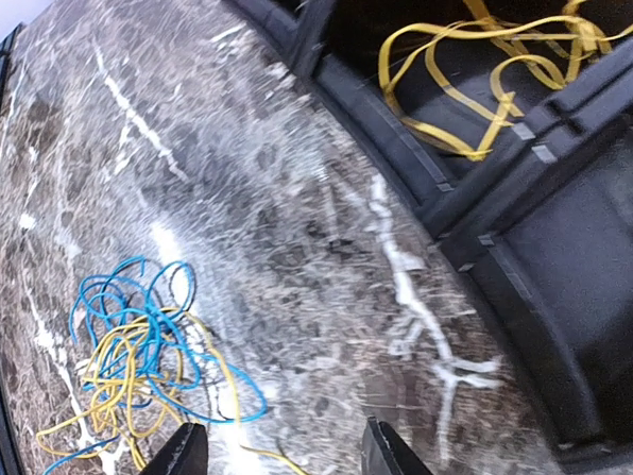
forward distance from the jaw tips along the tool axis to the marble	196 mm
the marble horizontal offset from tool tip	91 mm left
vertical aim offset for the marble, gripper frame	58 mm up
